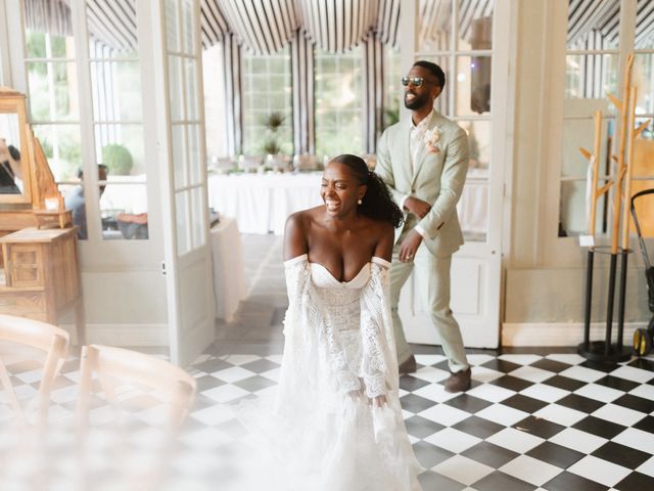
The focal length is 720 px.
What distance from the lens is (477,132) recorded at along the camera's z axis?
4.70 m

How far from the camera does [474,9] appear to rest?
468 cm

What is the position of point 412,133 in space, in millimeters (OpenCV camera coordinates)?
(474, -622, 4027)

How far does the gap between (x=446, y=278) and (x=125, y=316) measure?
2.26 m

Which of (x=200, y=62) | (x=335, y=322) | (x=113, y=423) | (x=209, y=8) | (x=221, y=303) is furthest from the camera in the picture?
(x=209, y=8)

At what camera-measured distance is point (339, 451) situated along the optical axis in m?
2.62

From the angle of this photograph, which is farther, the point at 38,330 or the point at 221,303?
the point at 221,303

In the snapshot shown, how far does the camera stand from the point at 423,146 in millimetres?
3990

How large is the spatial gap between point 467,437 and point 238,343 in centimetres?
200

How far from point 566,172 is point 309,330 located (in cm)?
286

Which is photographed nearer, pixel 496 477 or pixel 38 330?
pixel 38 330

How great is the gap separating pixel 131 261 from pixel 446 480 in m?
2.73

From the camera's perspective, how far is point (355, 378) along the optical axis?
8.89 feet

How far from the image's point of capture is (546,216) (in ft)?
16.0

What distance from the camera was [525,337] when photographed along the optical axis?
5.00 meters

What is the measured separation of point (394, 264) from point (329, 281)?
1.49 m

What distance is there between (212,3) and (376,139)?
3703mm

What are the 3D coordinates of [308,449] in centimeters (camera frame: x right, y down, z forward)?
(-7, 78, 278)

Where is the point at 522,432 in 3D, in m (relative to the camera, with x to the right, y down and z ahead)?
(0.98, 0.93, 3.62)

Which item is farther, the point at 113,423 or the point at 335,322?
the point at 335,322

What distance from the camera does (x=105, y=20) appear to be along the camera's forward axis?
187 inches

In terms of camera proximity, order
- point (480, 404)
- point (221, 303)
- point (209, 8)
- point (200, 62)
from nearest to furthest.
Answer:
point (480, 404), point (200, 62), point (221, 303), point (209, 8)

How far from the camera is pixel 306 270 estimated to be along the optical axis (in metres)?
2.72
